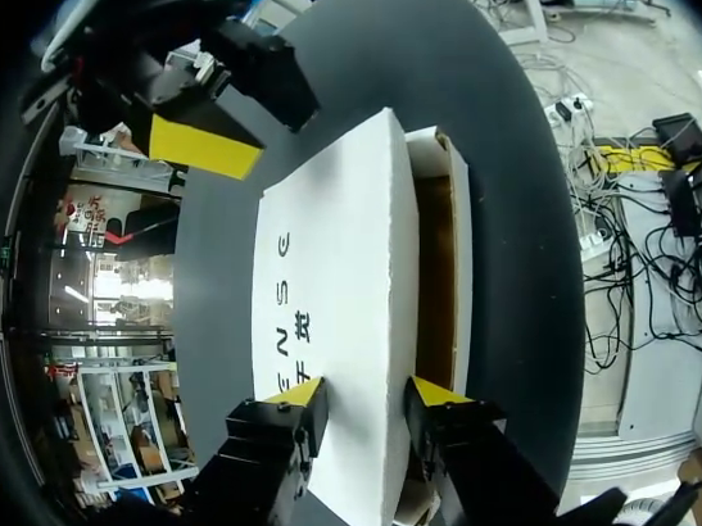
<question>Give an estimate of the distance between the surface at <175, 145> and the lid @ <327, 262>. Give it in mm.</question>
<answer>84 millimeters.</answer>
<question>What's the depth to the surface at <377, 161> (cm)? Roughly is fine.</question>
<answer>11 centimeters.</answer>
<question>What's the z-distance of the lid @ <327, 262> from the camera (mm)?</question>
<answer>126 millimeters.</answer>
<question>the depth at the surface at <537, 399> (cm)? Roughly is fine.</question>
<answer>10 centimeters.</answer>
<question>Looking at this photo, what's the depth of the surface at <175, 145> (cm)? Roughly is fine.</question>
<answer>7 centimeters.</answer>
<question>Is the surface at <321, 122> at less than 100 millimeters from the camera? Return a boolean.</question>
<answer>False</answer>
